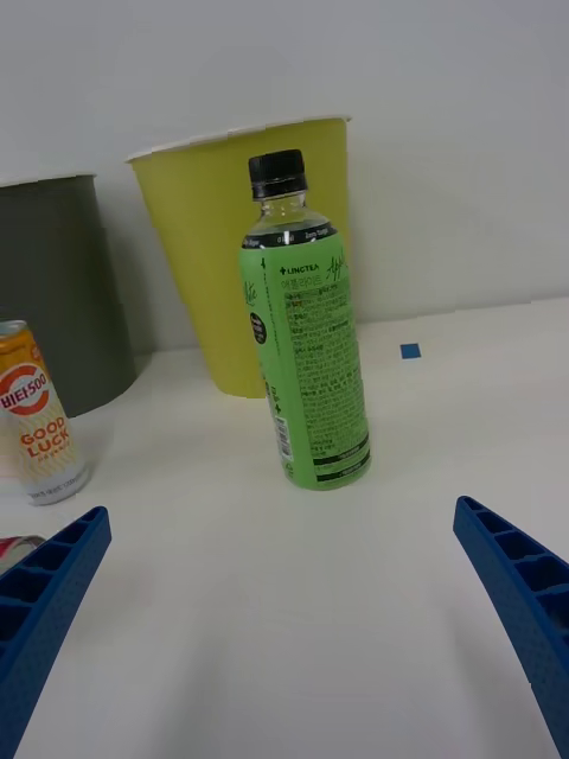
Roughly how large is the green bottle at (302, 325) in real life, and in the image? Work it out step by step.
Real size ≈ 20.4 cm
Opposite edges: (276, 153), (327, 488)
Size in the image = √((327 - 276)² + (488 - 153)²) = 339 px
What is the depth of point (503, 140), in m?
0.49
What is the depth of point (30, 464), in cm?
33.6
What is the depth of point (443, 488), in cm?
29.4
